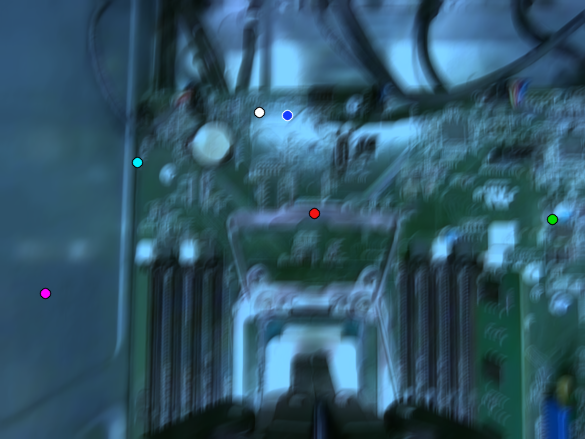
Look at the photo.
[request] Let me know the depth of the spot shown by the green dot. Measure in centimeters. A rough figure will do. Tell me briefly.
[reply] About 17 centimeters.
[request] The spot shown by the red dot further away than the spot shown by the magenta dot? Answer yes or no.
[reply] Yes.
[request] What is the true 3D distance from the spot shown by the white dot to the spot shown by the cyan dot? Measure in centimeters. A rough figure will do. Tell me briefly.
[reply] Around 7 centimeters, point to point.
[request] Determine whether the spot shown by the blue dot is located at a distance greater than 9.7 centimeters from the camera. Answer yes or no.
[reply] Yes.
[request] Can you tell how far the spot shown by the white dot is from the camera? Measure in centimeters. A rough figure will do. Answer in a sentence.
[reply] I'd estimate 19 centimeters.
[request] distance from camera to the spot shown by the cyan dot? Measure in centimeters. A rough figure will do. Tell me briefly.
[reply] Maybe 19 centimeters.
